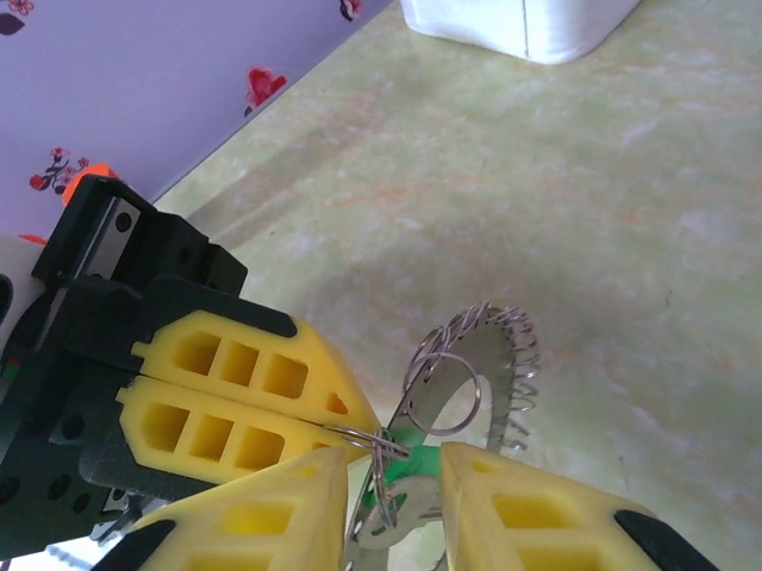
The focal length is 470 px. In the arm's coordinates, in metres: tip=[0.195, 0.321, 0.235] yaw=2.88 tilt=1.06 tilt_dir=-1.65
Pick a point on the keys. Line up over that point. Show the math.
Keys: pixel (397, 468)
Spot straight below the gripper: (438, 497)
Offset right in the picture: about -0.009 m
Offset up in the picture: about 0.007 m
Picture right, in the arm's axes = (cos(yaw), sin(yaw)) = (cos(2.88), sin(2.88)) = (-0.966, 0.259)
Picture up, in the arm's axes = (-sin(yaw), cos(yaw)) = (-0.259, -0.966)
Move = offset right * picture right + offset up * picture up = -0.009 * (-0.966, 0.259) + 0.007 * (-0.259, -0.966) = (0.007, -0.009) m
Target = tip + move = (0.195, 0.321) + (0.007, -0.009) = (0.202, 0.312) m
Length of the move = sqrt(0.007^2 + (-0.009)^2) = 0.011 m
Lined up before moving (within 0.02 m)? 0.011 < 0.02, so yes
